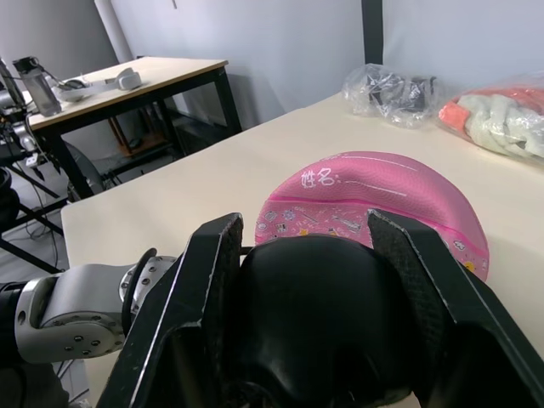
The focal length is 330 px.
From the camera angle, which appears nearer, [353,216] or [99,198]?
[353,216]

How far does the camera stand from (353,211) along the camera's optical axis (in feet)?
0.82

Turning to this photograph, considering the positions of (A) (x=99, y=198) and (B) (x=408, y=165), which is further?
(A) (x=99, y=198)

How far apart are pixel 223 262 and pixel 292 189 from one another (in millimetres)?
202

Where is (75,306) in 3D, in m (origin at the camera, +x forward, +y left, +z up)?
(0.230, 0.138, -0.073)

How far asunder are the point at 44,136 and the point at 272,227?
117.3 centimetres

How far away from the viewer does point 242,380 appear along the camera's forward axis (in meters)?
0.06

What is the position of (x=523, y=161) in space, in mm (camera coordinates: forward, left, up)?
(456, -348, 56)

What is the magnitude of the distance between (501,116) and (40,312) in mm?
574

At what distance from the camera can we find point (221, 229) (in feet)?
0.26

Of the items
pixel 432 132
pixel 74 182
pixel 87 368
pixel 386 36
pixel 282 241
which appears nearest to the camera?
pixel 282 241

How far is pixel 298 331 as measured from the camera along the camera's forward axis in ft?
0.20

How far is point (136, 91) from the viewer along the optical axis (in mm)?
1212

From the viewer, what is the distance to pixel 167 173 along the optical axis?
67.8 cm

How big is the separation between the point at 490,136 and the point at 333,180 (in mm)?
364

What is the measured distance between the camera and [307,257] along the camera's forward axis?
0.07 m

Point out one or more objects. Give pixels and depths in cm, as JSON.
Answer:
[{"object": "ball", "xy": [399, 199], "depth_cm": 22.7}]

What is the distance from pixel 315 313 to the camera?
0.211 ft
